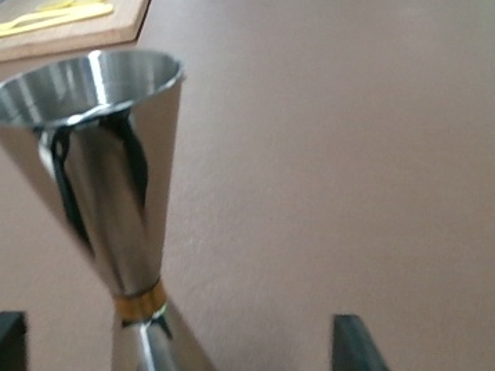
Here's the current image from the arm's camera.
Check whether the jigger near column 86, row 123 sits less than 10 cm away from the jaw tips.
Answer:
yep
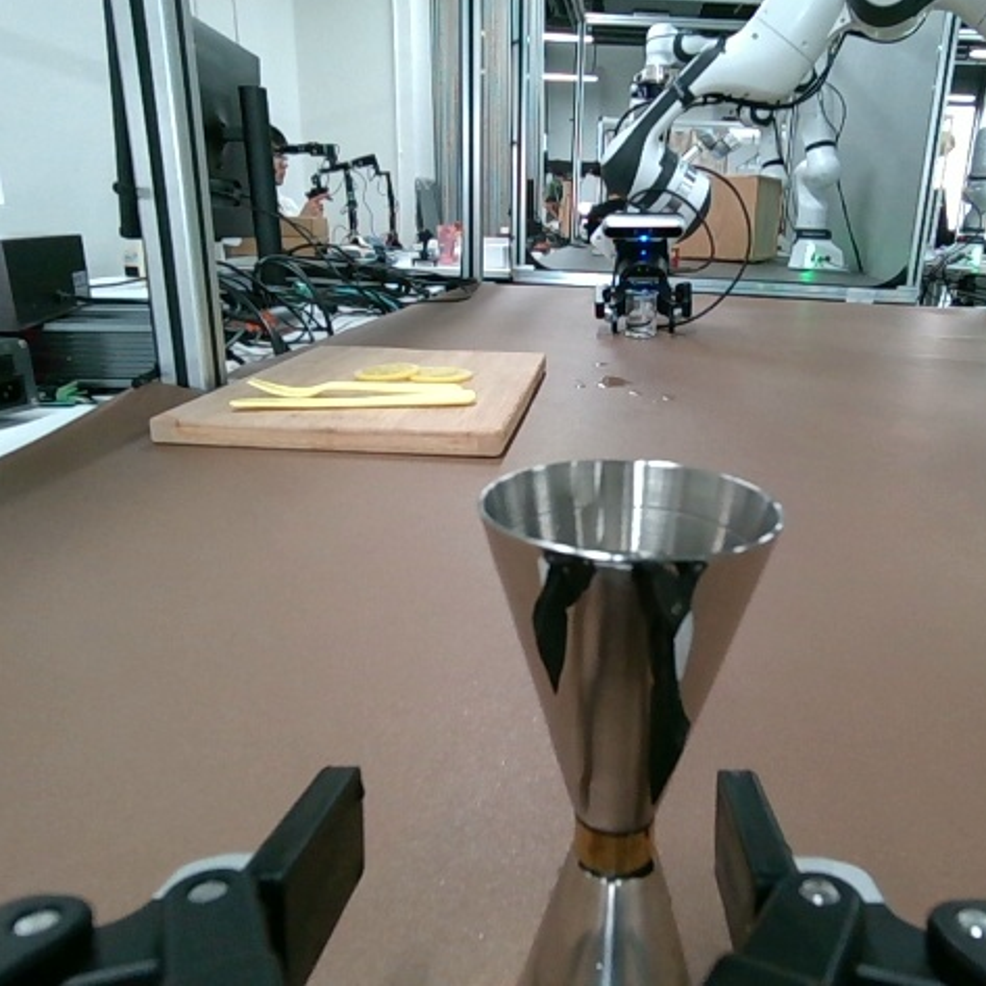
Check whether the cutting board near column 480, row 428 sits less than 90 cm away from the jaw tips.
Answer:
yep
